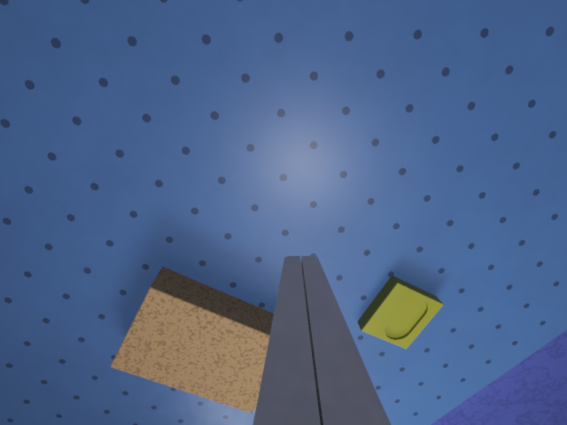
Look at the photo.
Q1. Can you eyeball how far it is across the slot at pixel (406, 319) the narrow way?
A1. 0.033 metres

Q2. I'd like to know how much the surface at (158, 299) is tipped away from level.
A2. 0 deg

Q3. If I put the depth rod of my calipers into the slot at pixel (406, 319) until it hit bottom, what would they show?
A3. 0.003 metres

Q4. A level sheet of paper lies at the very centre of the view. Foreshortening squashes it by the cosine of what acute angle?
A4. 21 deg

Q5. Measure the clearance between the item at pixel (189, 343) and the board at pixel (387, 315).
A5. 0.073 metres

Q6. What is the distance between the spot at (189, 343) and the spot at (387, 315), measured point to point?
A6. 0.216 metres

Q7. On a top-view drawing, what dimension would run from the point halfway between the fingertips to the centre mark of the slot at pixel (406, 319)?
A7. 0.218 metres

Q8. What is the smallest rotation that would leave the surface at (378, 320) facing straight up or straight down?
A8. 0 deg

